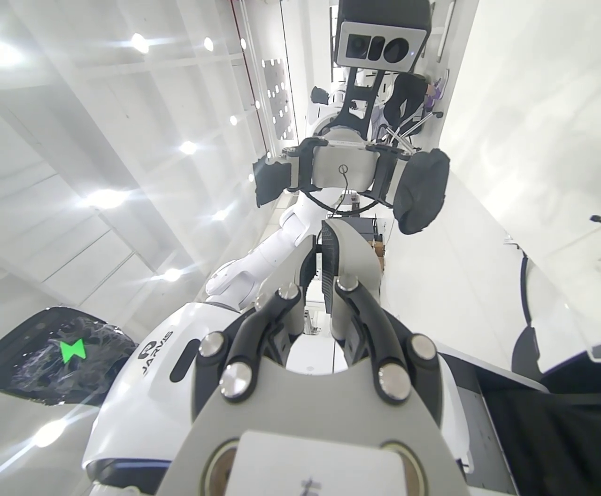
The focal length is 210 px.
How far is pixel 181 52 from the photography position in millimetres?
4355

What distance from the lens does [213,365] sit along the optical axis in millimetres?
64

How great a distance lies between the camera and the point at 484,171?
0.372m

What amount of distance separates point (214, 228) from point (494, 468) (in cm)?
583.2

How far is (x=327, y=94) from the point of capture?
273.5 cm

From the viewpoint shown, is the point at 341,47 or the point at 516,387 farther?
the point at 516,387

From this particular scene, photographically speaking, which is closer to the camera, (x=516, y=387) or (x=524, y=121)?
(x=524, y=121)

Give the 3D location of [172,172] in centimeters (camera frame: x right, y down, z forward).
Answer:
(-308.9, -126.4, 439.3)

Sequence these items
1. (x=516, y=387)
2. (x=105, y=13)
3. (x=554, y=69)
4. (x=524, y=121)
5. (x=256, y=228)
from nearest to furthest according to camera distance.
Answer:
(x=554, y=69)
(x=524, y=121)
(x=516, y=387)
(x=105, y=13)
(x=256, y=228)

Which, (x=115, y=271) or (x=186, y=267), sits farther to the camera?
(x=186, y=267)

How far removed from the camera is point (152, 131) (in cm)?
405.2

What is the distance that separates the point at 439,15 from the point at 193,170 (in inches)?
195.86

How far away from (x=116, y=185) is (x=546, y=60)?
208.07 inches

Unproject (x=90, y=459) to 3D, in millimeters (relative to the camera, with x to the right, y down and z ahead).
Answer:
(-358, 355, 319)

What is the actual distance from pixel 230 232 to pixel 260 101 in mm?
4026

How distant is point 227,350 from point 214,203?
590.3 cm

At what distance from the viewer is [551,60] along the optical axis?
252mm

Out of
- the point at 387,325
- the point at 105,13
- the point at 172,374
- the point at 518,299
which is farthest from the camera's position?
the point at 105,13

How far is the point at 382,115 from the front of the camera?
2165 mm

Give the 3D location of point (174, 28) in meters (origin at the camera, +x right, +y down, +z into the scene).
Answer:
(-2.889, -4.092, 4.195)

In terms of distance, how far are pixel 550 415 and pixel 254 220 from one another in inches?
264.17

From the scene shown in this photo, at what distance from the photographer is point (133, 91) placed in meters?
3.745

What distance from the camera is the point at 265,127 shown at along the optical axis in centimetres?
657.9
